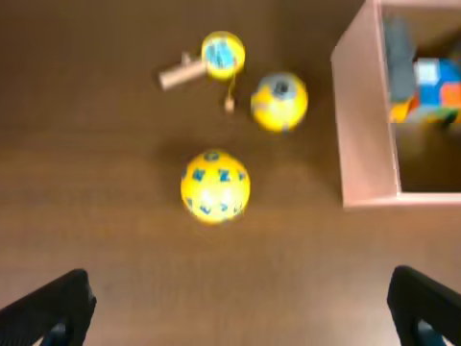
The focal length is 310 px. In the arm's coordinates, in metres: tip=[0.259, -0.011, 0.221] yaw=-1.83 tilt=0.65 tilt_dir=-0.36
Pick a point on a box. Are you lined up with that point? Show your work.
Box: pixel (365, 125)
Where the gripper would land if lowered straight down: (223, 248)
Error right in the image ≈ 0.128 m
Error up in the image ≈ 0.116 m
Image right, in the arm's axes = (cos(yaw), sin(yaw)) = (cos(-1.83), sin(-1.83)) = (-0.256, -0.967)
Image up, in the arm's axes = (-sin(yaw), cos(yaw)) = (0.967, -0.256)
Move = error right · image right + error up · image up = 0.128 · (-0.256, -0.967) + 0.116 · (0.967, -0.256) = (0.079, -0.153) m
Target = tip + move = (0.259, -0.011) + (0.079, -0.153) = (0.338, -0.164) m
Distance to move = √(0.079² + (-0.153)²) = 0.172 m
Lined up (within 0.02 m)? 0.172 ≥ 0.02, so no
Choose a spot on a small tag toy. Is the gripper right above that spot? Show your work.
Small tag toy: pixel (222, 55)
Where the gripper would land if lowered straight down: (223, 248)
Error right in the image ≈ -0.007 m
Error up in the image ≈ 0.211 m
Image right, in the arm's axes = (cos(yaw), sin(yaw)) = (cos(-1.83), sin(-1.83)) = (-0.256, -0.967)
Image up, in the arm's axes = (-sin(yaw), cos(yaw)) = (0.967, -0.256)
Move = error right · image right + error up · image up = -0.007 · (-0.256, -0.967) + 0.211 · (0.967, -0.256) = (0.206, -0.047) m
Target = tip + move = (0.259, -0.011) + (0.206, -0.047) = (0.465, -0.058) m
Distance to move = √(0.206² + (-0.047)²) = 0.211 m
Lined up (within 0.02 m)? 0.211 ≥ 0.02, so no
